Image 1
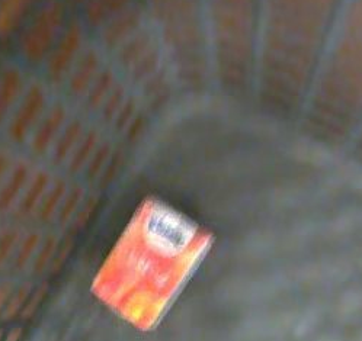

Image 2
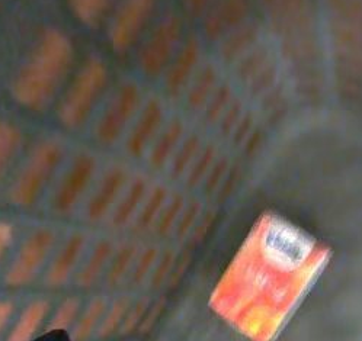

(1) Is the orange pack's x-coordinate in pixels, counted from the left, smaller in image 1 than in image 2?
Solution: yes
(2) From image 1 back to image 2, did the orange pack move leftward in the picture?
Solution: no
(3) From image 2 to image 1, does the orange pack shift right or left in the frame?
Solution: left
